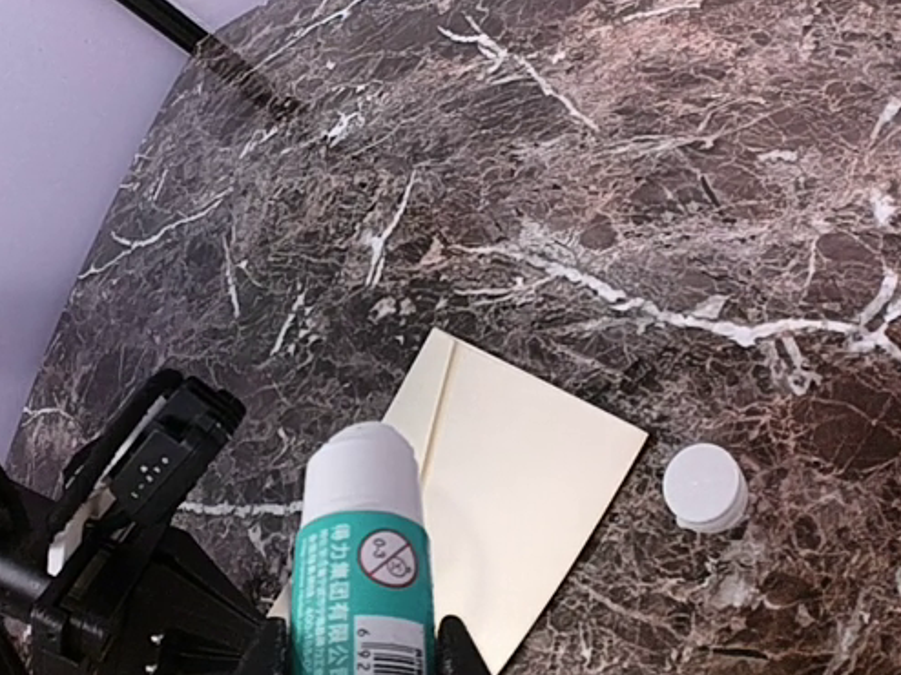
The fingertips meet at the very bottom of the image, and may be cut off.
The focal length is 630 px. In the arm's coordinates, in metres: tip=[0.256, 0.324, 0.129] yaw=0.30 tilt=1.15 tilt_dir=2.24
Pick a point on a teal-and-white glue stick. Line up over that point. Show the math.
Teal-and-white glue stick: at (362, 588)
Spot straight below the gripper: (598, 646)
Offset right in the image ≈ 0.009 m, after correcting for the viewing angle (in raw pixels, the point is left of the landing spot)
Offset up in the image ≈ 0.008 m
Image right, in the arm's axes = (cos(yaw), sin(yaw)) = (cos(0.30), sin(0.30)) = (0.955, 0.296)
Image up, in the arm's axes = (-sin(yaw), cos(yaw)) = (-0.296, 0.955)
Move = offset right * image right + offset up * image up = 0.009 * (0.955, 0.296) + 0.008 * (-0.296, 0.955) = (0.006, 0.010) m
New position = tip + move = (0.256, 0.324) + (0.006, 0.010) = (0.262, 0.334) m
Distance to move = sqrt(0.006^2 + 0.010^2) = 0.012 m
Lined up before the move (within 0.02 m)? 0.012 < 0.02, so yes
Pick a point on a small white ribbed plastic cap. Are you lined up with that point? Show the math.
Small white ribbed plastic cap: at (365, 469)
Spot straight below the gripper: (598, 646)
Offset right in the image ≈ 0.006 m, after correcting for the viewing angle (in raw pixels, the point is left of the landing spot)
Offset up in the image ≈ 0.029 m
Image right, in the arm's axes = (cos(yaw), sin(yaw)) = (cos(0.30), sin(0.30)) = (0.955, 0.296)
Image up, in the arm's axes = (-sin(yaw), cos(yaw)) = (-0.296, 0.955)
Move = offset right * image right + offset up * image up = 0.006 * (0.955, 0.296) + 0.029 * (-0.296, 0.955) = (-0.003, 0.029) m
New position = tip + move = (0.256, 0.324) + (-0.003, 0.029) = (0.253, 0.353) m
Distance to move = sqrt((-0.003)^2 + 0.029^2) = 0.029 m
Lined up (within 0.02 m)? 0.029 >= 0.02, so no
